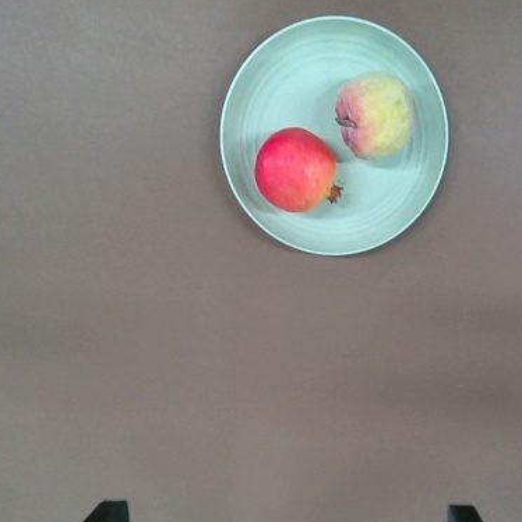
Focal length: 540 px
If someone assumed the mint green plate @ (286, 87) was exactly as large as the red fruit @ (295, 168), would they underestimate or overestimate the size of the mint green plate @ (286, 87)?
underestimate
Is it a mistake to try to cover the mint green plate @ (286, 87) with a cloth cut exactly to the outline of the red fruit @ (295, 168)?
yes
